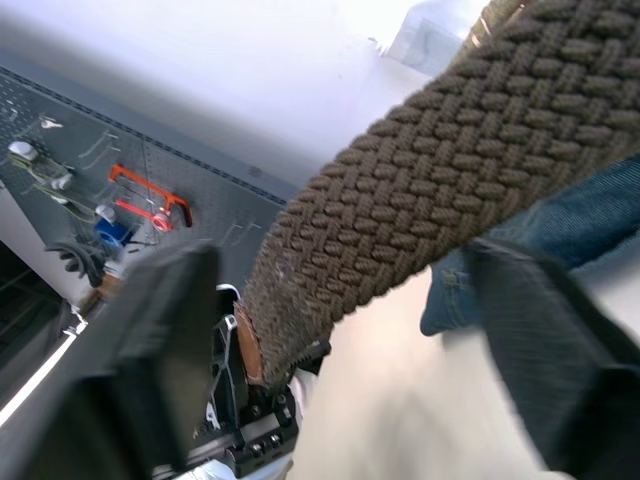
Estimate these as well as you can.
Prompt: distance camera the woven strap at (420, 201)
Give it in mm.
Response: 77 mm.

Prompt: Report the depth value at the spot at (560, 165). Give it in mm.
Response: It's 70 mm away.

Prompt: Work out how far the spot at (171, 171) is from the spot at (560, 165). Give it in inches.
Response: Somewhere around 38.6 in.

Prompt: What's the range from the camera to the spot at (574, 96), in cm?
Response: It's 6.6 cm away.

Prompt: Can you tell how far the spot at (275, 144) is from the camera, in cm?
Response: It's roughly 92.8 cm from the lens.

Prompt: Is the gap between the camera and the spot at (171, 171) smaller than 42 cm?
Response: no

